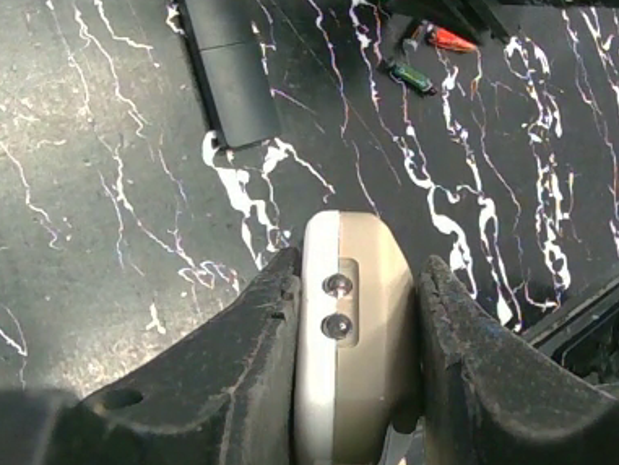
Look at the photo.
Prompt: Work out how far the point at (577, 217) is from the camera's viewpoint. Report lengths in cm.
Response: Approx. 58.0 centimetres.

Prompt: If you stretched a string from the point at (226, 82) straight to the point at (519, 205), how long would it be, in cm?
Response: Approx. 26.5 centimetres.

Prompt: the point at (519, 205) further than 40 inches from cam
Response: No.

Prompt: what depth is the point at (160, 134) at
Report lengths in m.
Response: Approx. 0.378 metres.

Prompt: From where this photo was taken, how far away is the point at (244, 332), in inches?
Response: Approx. 3.9 inches.

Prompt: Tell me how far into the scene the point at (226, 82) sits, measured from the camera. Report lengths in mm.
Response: Approx. 387 millimetres.

